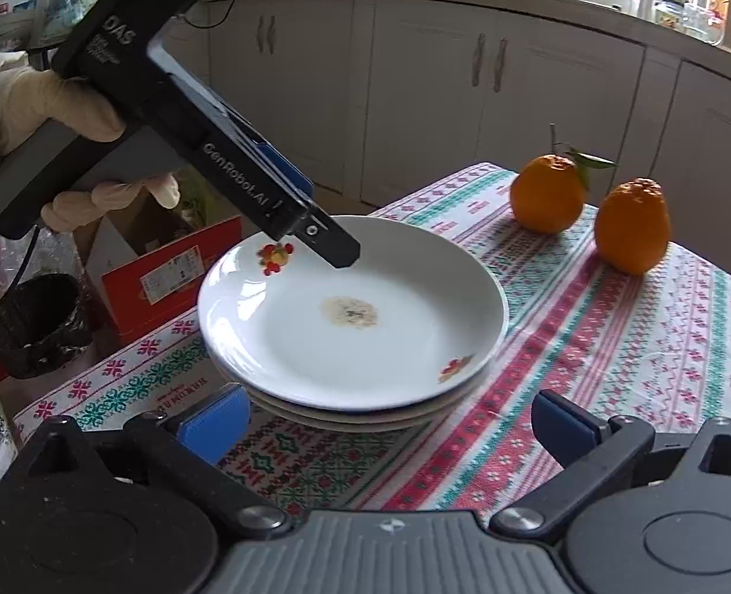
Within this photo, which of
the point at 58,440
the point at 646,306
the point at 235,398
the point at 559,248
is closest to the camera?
the point at 58,440

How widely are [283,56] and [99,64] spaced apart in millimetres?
1433

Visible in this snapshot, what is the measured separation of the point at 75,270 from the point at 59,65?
37.79 inches

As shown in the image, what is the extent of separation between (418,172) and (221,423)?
1.233 m

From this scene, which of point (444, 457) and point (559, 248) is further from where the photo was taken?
point (559, 248)

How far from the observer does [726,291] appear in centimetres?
37.2

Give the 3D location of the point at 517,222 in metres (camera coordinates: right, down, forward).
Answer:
(0.160, -0.078, 0.441)

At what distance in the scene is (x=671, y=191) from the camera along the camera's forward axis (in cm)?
82.3

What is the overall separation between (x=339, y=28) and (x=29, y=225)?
1254 millimetres

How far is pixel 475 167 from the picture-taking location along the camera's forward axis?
1.830 feet

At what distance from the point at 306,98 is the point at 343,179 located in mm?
315

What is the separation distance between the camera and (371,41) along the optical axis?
1126mm

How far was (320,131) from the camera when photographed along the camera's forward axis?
142.2 cm

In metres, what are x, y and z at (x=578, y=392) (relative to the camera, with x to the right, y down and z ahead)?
(0.139, 0.064, 0.261)

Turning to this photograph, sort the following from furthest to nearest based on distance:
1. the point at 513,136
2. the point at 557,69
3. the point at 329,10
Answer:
the point at 329,10 → the point at 513,136 → the point at 557,69

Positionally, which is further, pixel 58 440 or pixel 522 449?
pixel 522 449

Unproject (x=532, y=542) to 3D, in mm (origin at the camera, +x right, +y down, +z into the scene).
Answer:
(22, 33, 50)

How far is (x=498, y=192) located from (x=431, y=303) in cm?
25.9

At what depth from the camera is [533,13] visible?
80.7cm

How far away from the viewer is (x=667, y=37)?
2.102 ft

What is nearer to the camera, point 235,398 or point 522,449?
point 235,398

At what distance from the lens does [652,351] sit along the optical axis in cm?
29.5

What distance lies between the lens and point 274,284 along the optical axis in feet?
0.975
